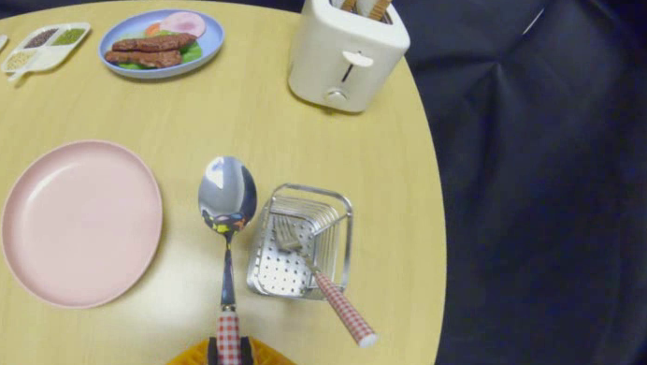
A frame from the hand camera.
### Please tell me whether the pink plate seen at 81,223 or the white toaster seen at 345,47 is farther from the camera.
white toaster

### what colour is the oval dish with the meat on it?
light blue

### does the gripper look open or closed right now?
it looks closed, gripping the handle of the spoon.

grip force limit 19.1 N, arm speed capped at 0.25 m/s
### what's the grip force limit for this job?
the grip force limit is 19.1 N.

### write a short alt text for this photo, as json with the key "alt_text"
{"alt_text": "a wooden table seen from above with tableware, a wire basket, some food and a kitchen appliance"}

